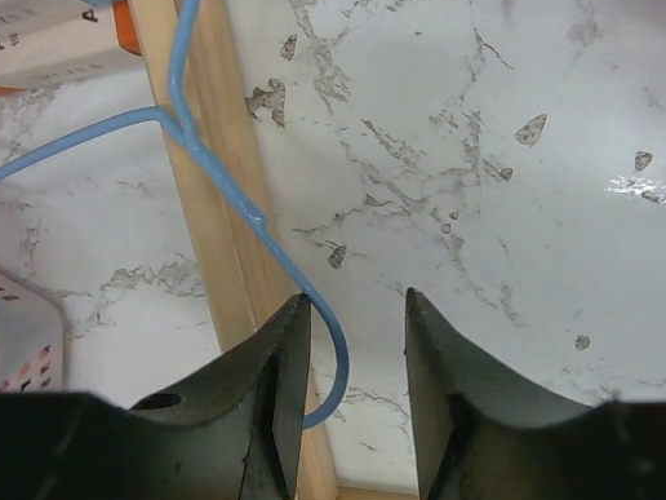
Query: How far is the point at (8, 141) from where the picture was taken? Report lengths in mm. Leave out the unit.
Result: 260
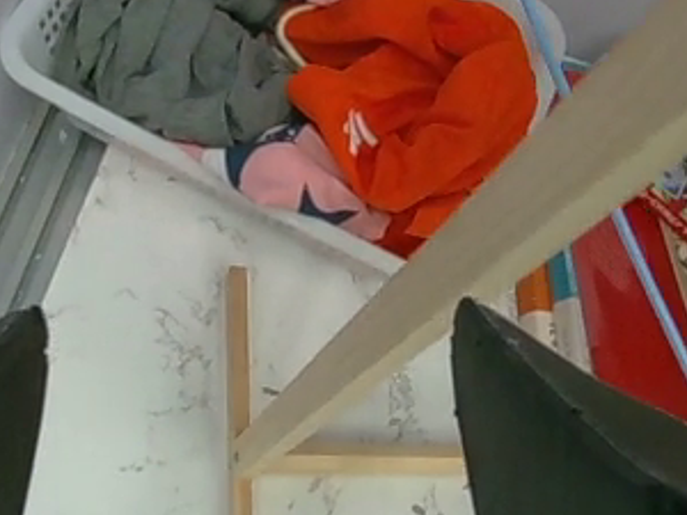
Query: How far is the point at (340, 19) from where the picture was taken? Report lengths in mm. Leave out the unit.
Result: 617
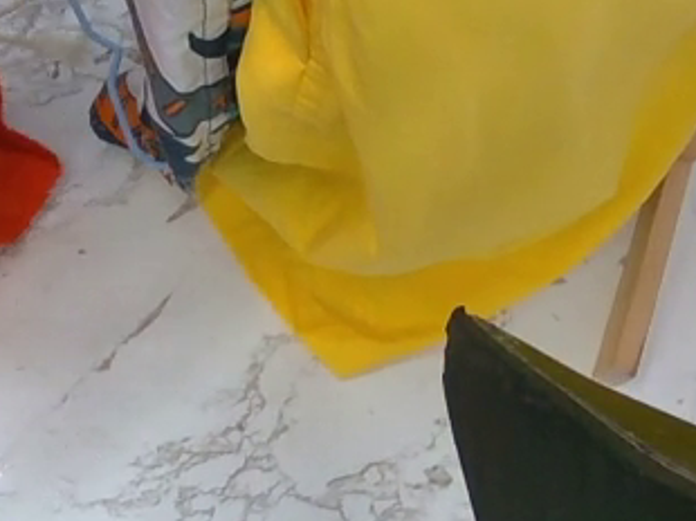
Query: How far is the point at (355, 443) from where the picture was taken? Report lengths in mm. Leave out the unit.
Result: 437
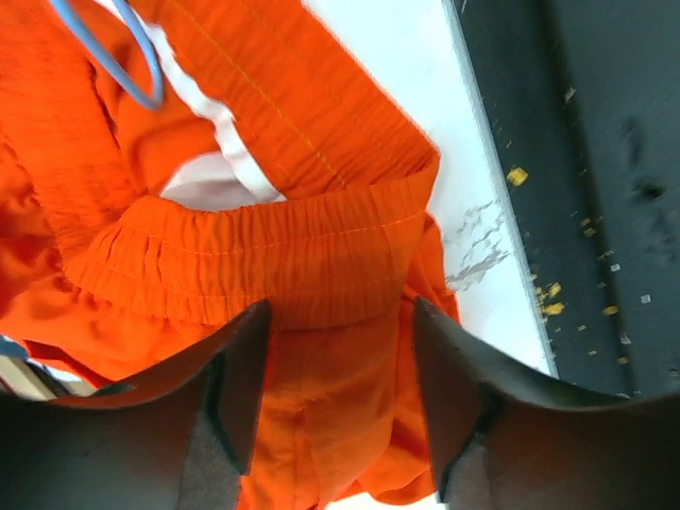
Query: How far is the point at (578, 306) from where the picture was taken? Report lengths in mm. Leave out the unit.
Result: 158
